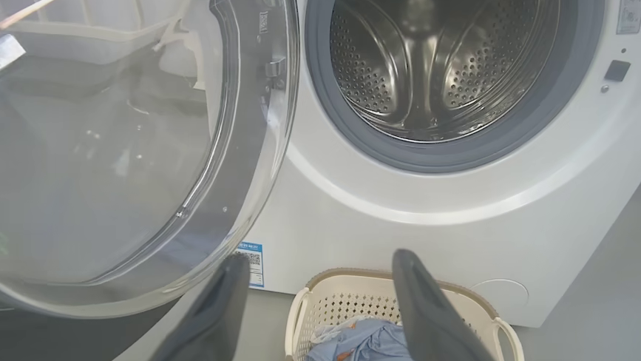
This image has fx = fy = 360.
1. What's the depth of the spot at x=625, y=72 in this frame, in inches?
15.4 in
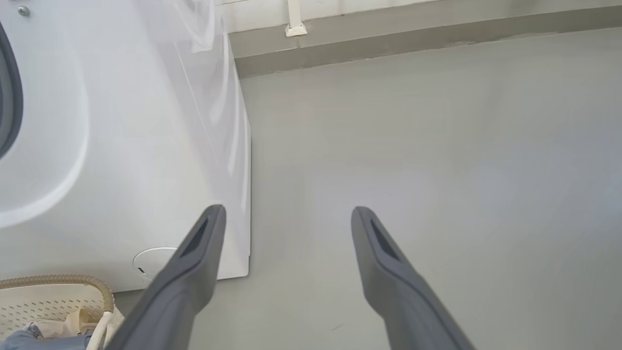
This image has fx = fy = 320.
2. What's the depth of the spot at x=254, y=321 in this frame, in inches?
18.3 in
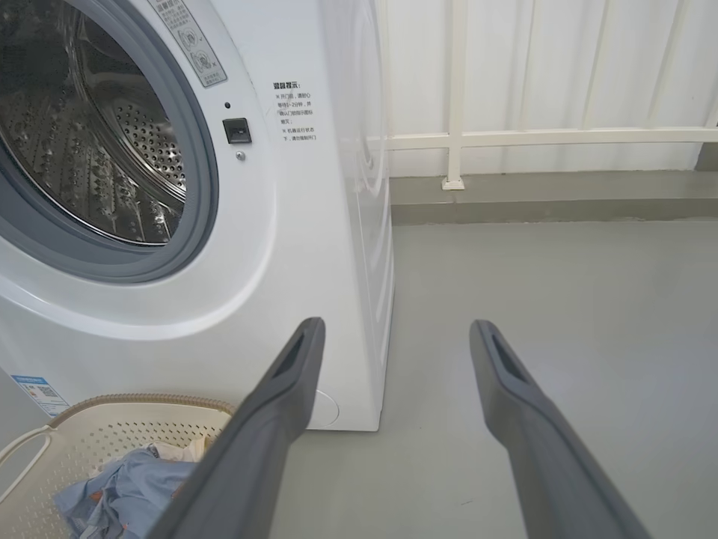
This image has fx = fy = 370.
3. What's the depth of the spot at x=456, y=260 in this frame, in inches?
37.4 in
